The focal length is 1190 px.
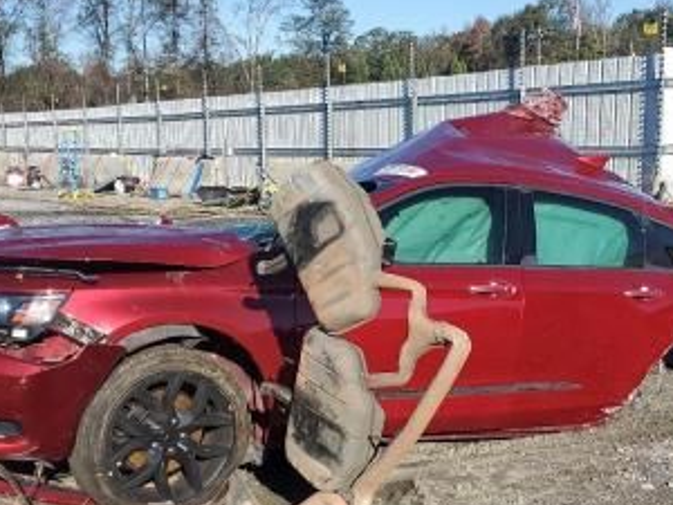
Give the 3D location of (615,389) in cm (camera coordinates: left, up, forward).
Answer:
(-137, -67, 572)

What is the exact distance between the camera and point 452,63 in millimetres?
37190

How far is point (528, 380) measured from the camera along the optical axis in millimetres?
5524

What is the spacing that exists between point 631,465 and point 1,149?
41104mm

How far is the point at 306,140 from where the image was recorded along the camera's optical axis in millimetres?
26375

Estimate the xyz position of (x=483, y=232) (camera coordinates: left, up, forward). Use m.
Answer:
(-0.69, 0.09, 5.57)

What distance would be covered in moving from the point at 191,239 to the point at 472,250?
4.22 feet

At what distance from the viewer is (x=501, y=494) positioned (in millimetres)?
5460

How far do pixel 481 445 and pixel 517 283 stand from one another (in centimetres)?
119

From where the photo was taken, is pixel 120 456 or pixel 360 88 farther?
pixel 360 88

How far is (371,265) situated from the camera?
4533 millimetres

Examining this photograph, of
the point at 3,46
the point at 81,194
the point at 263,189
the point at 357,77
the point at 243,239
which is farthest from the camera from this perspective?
the point at 3,46

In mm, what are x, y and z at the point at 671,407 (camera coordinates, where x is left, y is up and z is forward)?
(-2052, -944, 7113)

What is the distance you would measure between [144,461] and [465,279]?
64.2 inches

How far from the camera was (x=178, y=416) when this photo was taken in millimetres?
5025

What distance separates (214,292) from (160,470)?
0.78 metres

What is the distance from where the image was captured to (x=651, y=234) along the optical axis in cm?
591

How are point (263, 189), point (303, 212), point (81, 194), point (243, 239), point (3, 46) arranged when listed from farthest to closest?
1. point (3, 46)
2. point (81, 194)
3. point (263, 189)
4. point (243, 239)
5. point (303, 212)

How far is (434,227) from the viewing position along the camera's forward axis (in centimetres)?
552

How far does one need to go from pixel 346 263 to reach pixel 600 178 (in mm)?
2112

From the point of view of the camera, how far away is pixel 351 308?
15.0 feet

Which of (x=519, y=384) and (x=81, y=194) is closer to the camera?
(x=519, y=384)

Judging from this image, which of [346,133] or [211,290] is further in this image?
[346,133]
